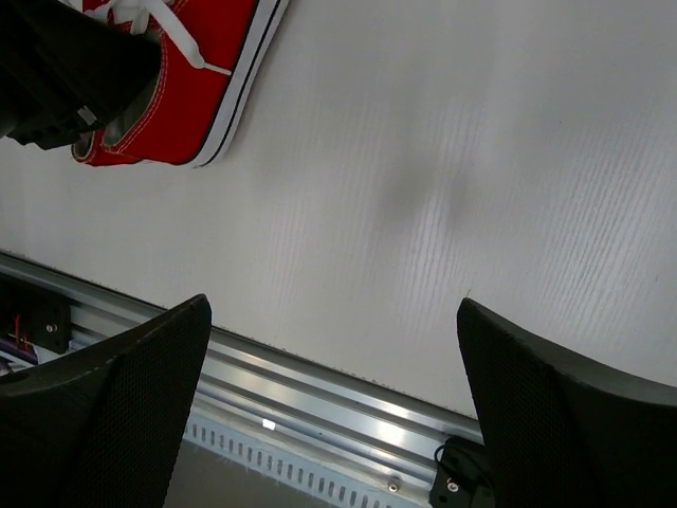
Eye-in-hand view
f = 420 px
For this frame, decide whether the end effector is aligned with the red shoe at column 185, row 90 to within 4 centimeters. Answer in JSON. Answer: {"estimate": false}
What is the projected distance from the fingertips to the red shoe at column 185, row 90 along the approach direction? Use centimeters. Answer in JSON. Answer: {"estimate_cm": 17.3}
